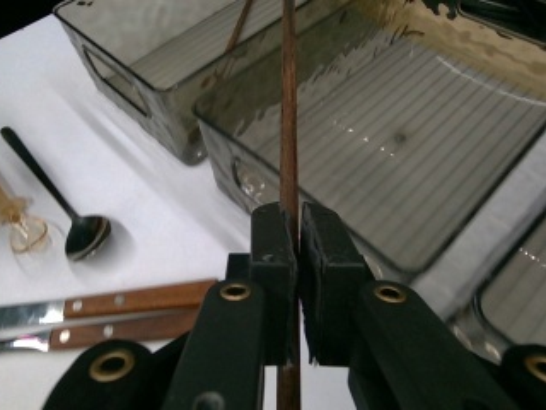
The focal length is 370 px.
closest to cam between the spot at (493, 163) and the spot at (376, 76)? The spot at (493, 163)
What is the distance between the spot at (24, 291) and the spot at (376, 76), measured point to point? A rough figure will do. 32 cm
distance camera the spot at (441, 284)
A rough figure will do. 23 cm
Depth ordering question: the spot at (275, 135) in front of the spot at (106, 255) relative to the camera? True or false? False
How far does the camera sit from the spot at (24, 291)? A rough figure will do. 24 cm
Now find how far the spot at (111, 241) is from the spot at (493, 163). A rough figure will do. 28 cm
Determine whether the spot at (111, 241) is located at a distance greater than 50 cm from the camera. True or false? False
